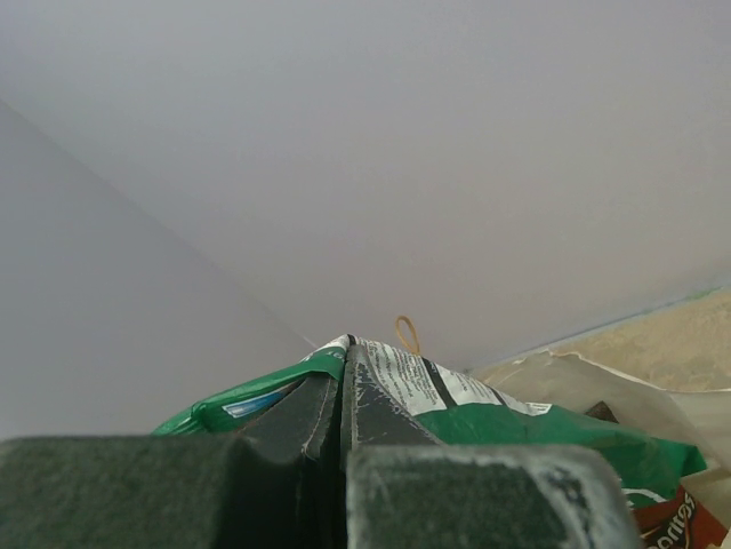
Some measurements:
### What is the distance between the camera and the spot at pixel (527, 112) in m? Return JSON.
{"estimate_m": 0.423}

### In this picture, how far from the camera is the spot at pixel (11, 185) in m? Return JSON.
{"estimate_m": 0.413}

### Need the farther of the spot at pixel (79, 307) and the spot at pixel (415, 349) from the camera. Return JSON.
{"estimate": "spot at pixel (415, 349)"}

